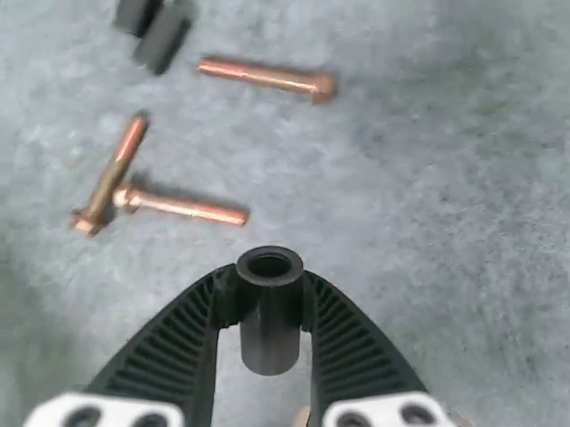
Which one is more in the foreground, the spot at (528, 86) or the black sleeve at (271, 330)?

The black sleeve at (271, 330).

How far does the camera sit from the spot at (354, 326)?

10.2 cm.

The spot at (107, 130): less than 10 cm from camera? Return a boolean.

False

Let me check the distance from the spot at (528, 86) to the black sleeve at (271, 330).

18.8 cm.

